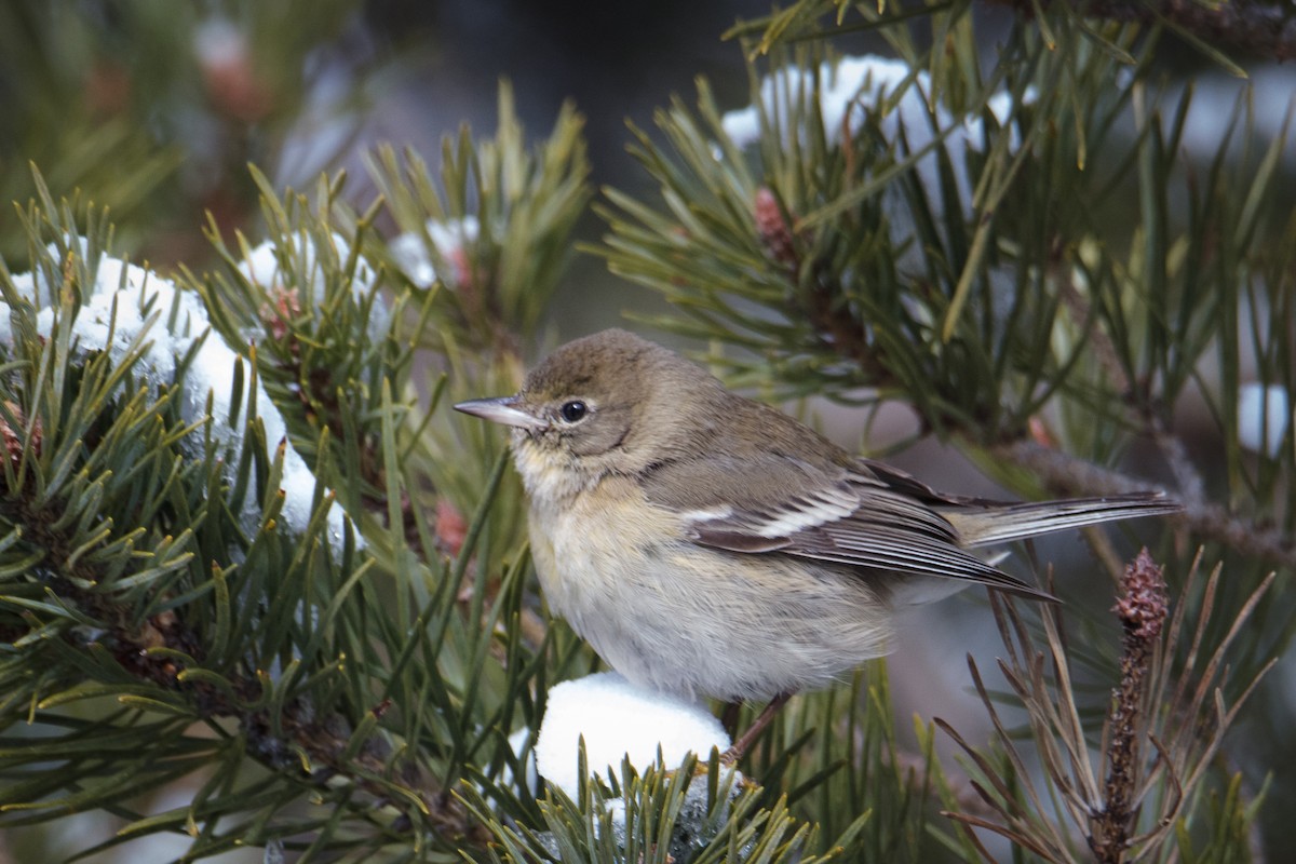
What's the small brown bird near (x=734, y=527)'s width?
(A) 0.052 metres
(B) 0.098 metres
=> (A)
Can you tell how far the small brown bird near (x=734, y=527) is from the camera?
(A) 0.087 metres
(B) 0.166 metres
(C) 0.319 metres
=> (C)
